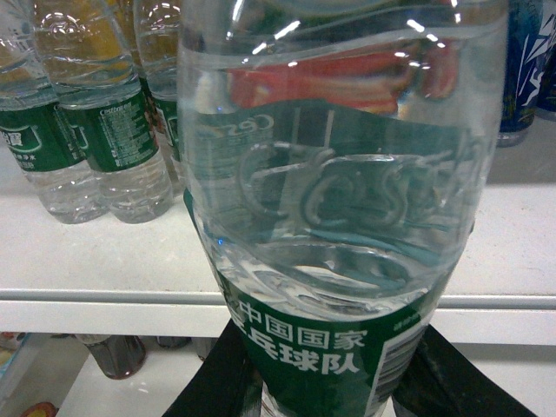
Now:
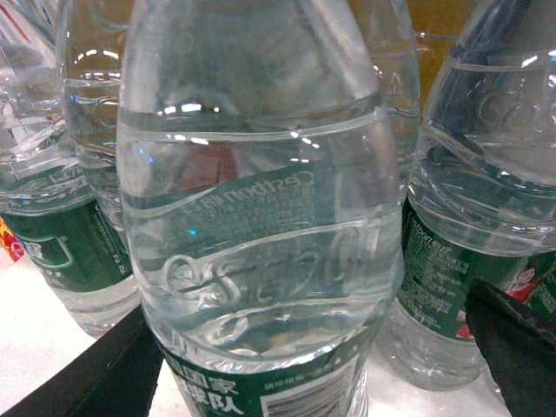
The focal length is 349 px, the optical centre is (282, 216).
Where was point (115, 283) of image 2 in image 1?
[71, 165]
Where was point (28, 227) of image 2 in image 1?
[11, 119]
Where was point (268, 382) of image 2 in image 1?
moved
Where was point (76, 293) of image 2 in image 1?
[45, 173]
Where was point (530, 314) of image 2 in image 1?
on the gripper
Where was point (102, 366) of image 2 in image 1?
on the gripper
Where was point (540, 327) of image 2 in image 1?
on the gripper
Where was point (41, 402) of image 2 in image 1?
on the gripper
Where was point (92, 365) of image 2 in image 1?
on the gripper
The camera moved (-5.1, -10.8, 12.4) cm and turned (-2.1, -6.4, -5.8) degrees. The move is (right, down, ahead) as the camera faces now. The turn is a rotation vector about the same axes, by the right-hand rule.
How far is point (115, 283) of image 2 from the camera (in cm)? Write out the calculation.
In image 1: (71, 165)
Lens distortion: small
With the camera's turn undone = (71, 165) rotated by (2.1, 6.4, 5.8) degrees = (126, 137)
Parallax in y = 137 - 283 = -146 px
Pixels from centre = 137 - 216 = -79 px
Depth = (focal length × move down - pixels from centre × move ahead) / parallax = (349 × (-10.8) - (-79) × 12.4) / (-146) = (-3769.2 - (-979.6)) / (-146) = -2789.6 / (-146) = 19.1 cm
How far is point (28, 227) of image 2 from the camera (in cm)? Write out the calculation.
In image 1: (11, 119)
Lens distortion: small
With the camera's turn undone = (11, 119) rotated by (2.1, 6.4, 5.8) degrees = (77, 89)
Parallax in y = 89 - 227 = -138 px
Pixels from centre = 89 - 216 = -127 px
Depth = (focal length × move down - pixels from centre × move ahead) / parallax = (349 × (-10.8) - (-127) × 12.4) / (-138) = (-3769.2 - (-1574.8)) / (-138) = -2194.4 / (-138) = 15.9 cm
